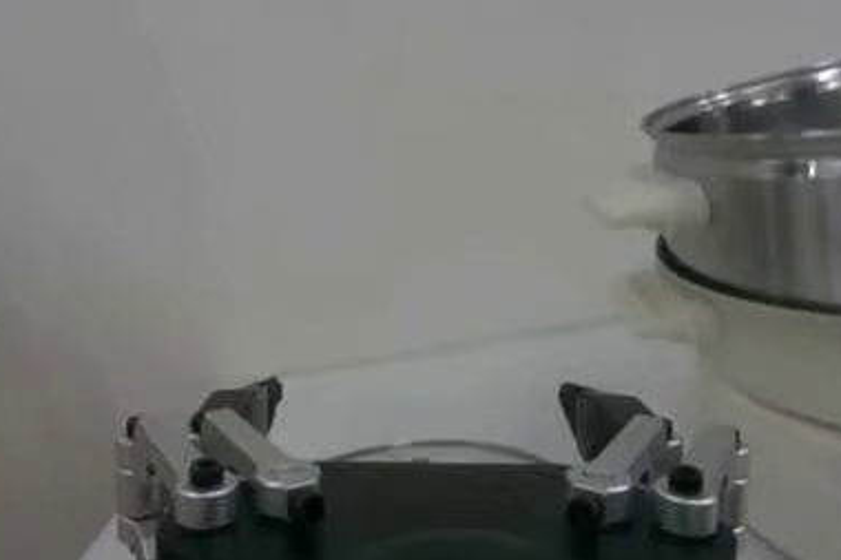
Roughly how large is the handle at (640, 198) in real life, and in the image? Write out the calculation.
Actual size ≈ 6.0 cm
Edge pixels: (587, 198), (704, 198)
Apparent size = 704 − 587 = 117 px
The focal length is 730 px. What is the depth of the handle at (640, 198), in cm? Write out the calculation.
Depth = focal length × actual size / apparent size = 730 × 6.0 / 117 = 37.4 cm
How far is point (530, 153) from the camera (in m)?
0.672
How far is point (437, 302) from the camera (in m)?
0.715
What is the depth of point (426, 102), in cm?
67.4
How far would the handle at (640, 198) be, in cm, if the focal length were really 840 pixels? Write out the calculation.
Depth = focal length × actual size / apparent size = 840 × 6.0 / 117 = 43.1 cm
